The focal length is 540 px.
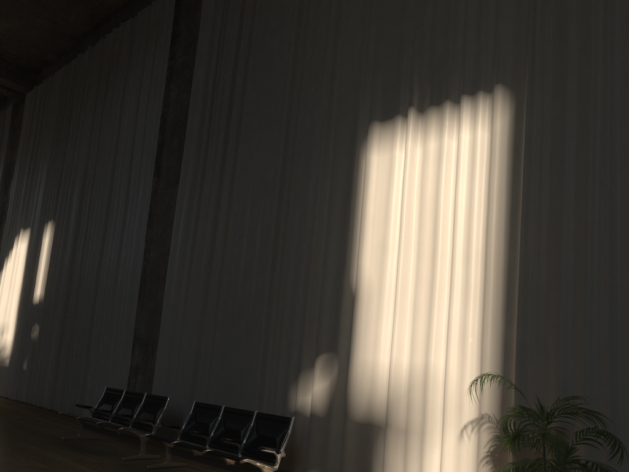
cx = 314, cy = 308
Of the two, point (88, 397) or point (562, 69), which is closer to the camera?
point (562, 69)

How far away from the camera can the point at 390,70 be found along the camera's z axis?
6615 mm

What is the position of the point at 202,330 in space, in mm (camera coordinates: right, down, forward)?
(-1746, 332, 8408)

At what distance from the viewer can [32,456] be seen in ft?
21.8

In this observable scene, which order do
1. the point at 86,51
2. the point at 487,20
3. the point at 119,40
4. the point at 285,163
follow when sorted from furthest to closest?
the point at 86,51 → the point at 119,40 → the point at 285,163 → the point at 487,20

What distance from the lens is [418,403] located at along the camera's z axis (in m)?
5.68

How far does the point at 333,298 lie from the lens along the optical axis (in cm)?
669

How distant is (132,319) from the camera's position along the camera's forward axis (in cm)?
988

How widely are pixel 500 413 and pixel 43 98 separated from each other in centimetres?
1475

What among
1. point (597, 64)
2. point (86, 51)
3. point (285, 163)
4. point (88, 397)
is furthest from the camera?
point (86, 51)

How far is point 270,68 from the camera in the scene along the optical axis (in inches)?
323

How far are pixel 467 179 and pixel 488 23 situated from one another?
5.68ft

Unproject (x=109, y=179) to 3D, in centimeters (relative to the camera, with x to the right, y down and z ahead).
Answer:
(-425, -269, 1119)

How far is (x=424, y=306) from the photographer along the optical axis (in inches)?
229

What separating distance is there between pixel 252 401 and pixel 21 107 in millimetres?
14206

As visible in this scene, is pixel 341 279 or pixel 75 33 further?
pixel 75 33

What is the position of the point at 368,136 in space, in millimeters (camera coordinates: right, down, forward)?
(668, -2115, 6631)

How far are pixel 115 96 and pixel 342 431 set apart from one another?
30.5ft

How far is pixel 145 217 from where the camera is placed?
33.2ft

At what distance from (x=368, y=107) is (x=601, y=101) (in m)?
2.81

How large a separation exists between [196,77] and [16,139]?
9.69 metres

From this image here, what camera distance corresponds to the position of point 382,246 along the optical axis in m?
6.30

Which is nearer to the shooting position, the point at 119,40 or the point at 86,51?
the point at 119,40
